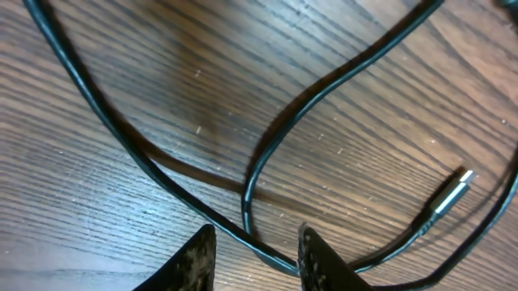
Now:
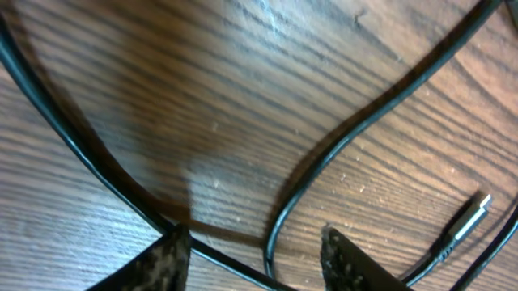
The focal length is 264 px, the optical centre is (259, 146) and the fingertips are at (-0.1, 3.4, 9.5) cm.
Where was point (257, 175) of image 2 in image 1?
[237, 125]
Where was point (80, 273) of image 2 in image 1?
[73, 205]
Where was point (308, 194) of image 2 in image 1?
[286, 150]
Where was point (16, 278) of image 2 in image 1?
[17, 202]
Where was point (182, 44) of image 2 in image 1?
out of view
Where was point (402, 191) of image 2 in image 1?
[381, 157]
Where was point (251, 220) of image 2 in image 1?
[231, 170]
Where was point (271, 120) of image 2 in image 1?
[251, 73]
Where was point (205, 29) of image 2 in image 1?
out of view
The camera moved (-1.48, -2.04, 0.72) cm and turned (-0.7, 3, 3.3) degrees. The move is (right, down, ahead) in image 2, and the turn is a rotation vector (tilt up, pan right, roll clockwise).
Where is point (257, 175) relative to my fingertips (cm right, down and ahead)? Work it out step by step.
Same point in image 1: (237, 125)
Lens distortion: small
Without the rotation = (237, 125) rotated by (0.7, -3, -3.3) degrees = (222, 123)
Parallax in y = 123 - 175 = -52 px
Pixels from centre = 123 - 146 = -23 px
Depth = (focal length * move down - pixels from centre * move ahead) / parallax = (264 * (-2.04) - (-23) * 0.72) / (-52) = (-538.56 - (-16.56)) / (-52) = -522 / (-52) = 10.0 cm
Right of the camera = (x - centre x) * depth / focal length = (257 - 259) * 10.0 / 264 = -0.1 cm
Down from the camera = (y - centre y) * depth / focal length = (175 - 146) * 10.0 / 264 = 1.1 cm
Offset = (right, down, depth) - fingertips = (-0.1, 1.1, 10.0) - (-0.1, 3.4, 9.5) = (0.0, -2.3, 0.5) cm
If I closed now, would that point be between the fingertips? no
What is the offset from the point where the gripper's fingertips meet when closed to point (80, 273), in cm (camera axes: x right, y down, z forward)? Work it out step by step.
Same point in image 1: (73, 205)
Lens distortion: small
Without the rotation = (73, 205) rotated by (0.7, -3, -3.3) degrees = (56, 215)
Parallax in y = 215 - 273 = -58 px
Pixels from centre = 215 - 146 = 69 px
Depth = (focal length * move down - pixels from centre * move ahead) / parallax = (264 * (-2.04) - 69 * 0.72) / (-58) = (-538.56 - 49.68) / (-58) = -588.24 / (-58) = 10.1 cm
Right of the camera = (x - centre x) * depth / focal length = (80 - 259) * 10.1 / 264 = -6.8 cm
Down from the camera = (y - centre y) * depth / focal length = (273 - 146) * 10.1 / 264 = 4.9 cm
Offset = (right, down, depth) - fingertips = (-6.8, 4.9, 10.1) - (-0.1, 3.4, 9.5) = (-6.7, 1.5, 0.6) cm
If I closed now, would that point be between the fingertips? no
